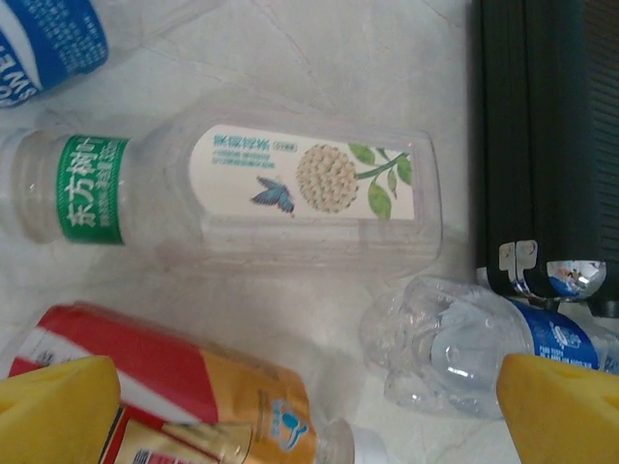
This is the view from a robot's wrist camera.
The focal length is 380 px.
In the camera's view, should the gripper head left or right to get from the red-labelled bottle at x=192, y=387 to the blue label at x=561, y=338?
=> Right
If horizontal pixel positions are counted from the image's left edge, is the blue label at x=561, y=338's value smaller or larger than the gripper's?
=> Larger
